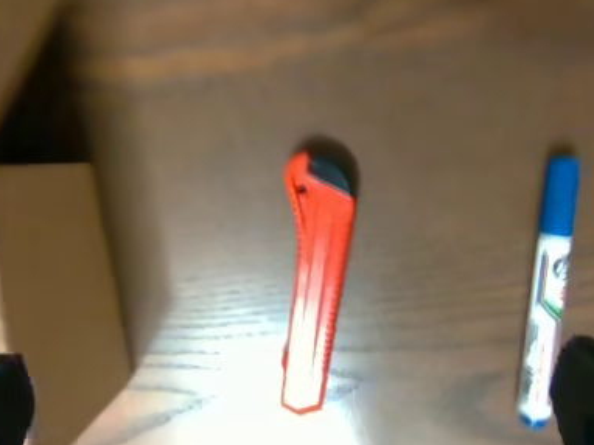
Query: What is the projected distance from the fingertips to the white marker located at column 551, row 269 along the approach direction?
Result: about 13.8 cm
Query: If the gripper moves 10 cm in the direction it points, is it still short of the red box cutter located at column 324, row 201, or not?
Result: yes
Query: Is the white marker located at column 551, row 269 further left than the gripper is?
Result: no
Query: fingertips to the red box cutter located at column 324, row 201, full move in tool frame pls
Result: right 2.5 cm, down 3.3 cm, forward 16.3 cm
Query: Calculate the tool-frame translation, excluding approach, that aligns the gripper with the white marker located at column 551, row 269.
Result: right 13.5 cm, down 5.8 cm
